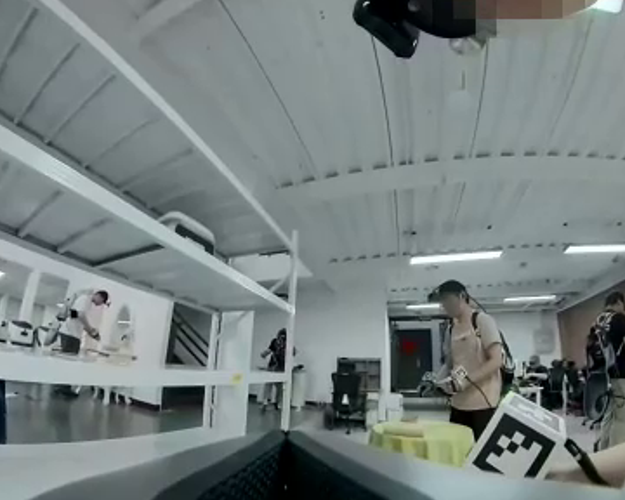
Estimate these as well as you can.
> What's the spatial distance between point x=283, y=155 and point x=138, y=212?
A: 44.1 inches B: 124.4 inches C: 26.2 inches D: 74.1 inches
D
> Which of point x=325, y=203 or point x=105, y=455 is the shorter distance from the camera?
A: point x=325, y=203 B: point x=105, y=455
B
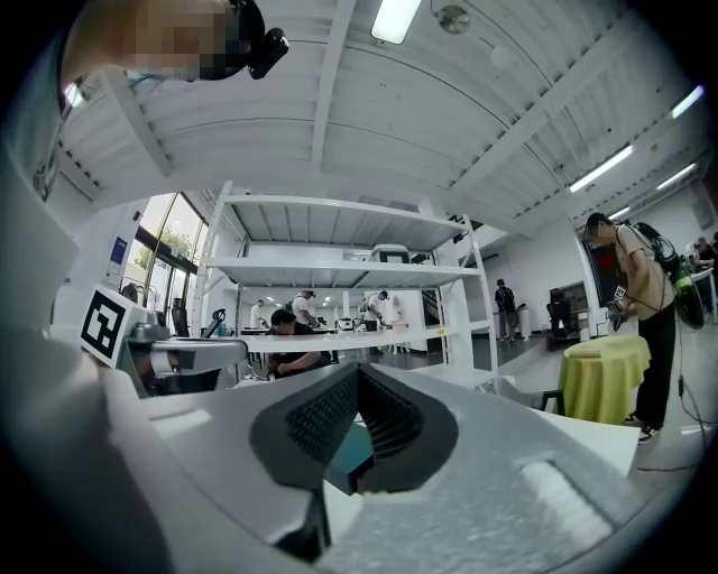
> What's the spatial distance between point x=369, y=151 and point x=364, y=224?
A: 429.7 inches B: 196.0 inches C: 40.8 inches D: 89.4 inches
C
> Which of point x=423, y=207 or point x=369, y=151 is the shorter distance from the camera?
A: point x=423, y=207 B: point x=369, y=151
B
